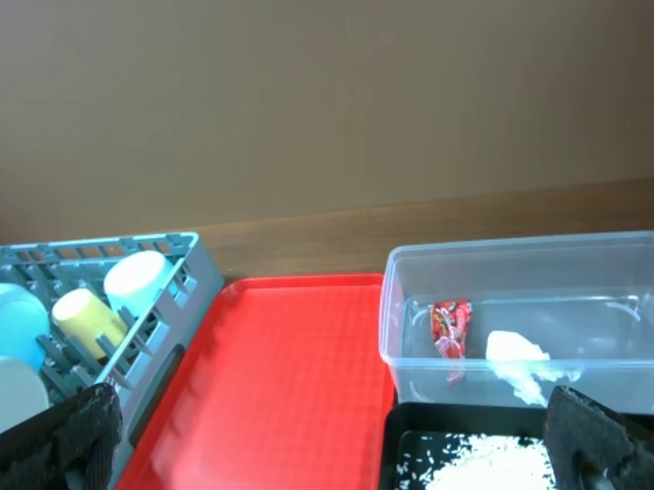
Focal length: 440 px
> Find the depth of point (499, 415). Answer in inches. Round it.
Around 18 in.
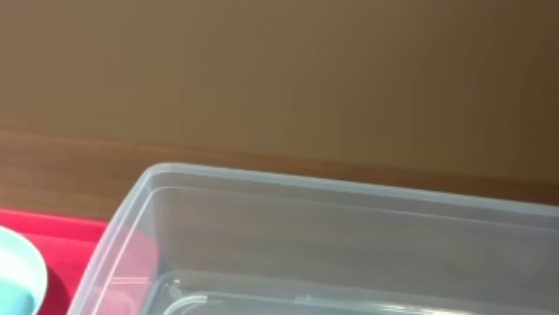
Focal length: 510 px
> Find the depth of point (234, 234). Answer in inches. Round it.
Around 14 in.
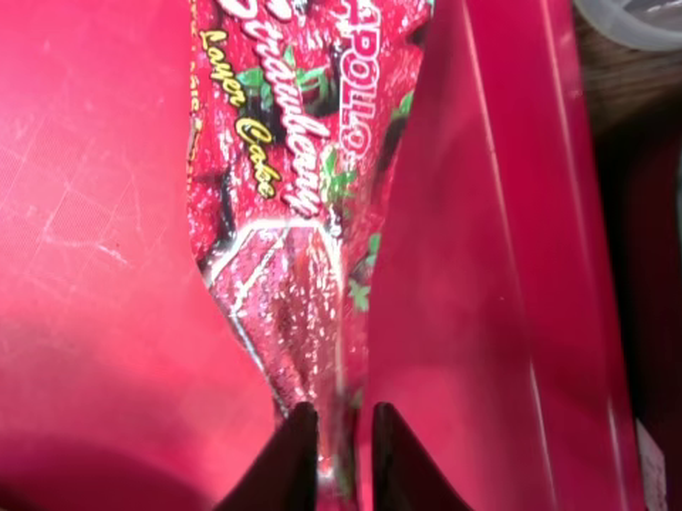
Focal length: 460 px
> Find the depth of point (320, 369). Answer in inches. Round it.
Around 3 in.
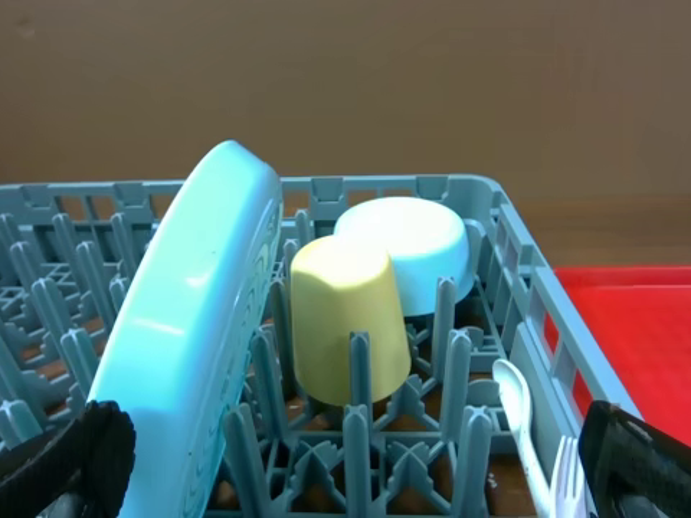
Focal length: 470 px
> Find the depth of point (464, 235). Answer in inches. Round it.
Around 13 in.
